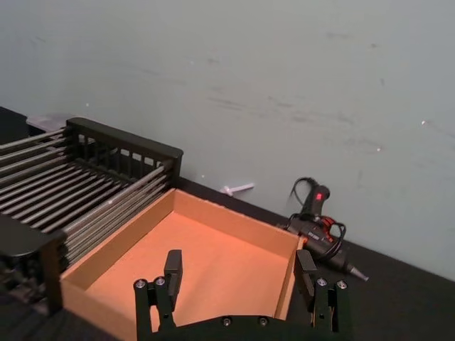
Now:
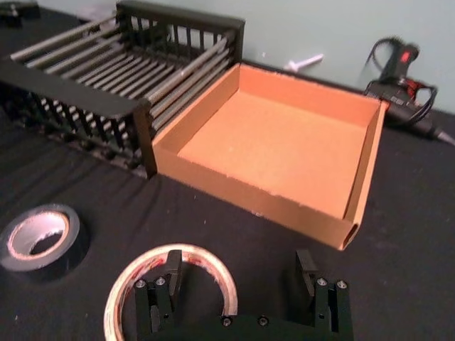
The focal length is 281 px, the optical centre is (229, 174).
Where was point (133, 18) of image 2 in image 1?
[80, 135]
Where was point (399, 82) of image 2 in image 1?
[315, 219]
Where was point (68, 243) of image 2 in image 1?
out of view
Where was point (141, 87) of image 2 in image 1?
[73, 201]
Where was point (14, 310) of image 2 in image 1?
out of view
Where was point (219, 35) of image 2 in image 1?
[158, 162]
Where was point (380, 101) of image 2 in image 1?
[299, 237]
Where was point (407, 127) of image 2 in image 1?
[324, 261]
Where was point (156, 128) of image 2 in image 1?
[70, 258]
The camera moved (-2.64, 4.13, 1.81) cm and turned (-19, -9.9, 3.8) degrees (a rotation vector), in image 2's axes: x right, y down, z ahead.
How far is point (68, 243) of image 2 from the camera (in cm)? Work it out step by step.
In image 1: out of view, so can't triangulate
Depth by eye ≈ 21.5 cm
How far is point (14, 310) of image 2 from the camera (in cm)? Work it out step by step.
In image 1: out of view, so can't triangulate
Depth by eye ≈ 20.3 cm
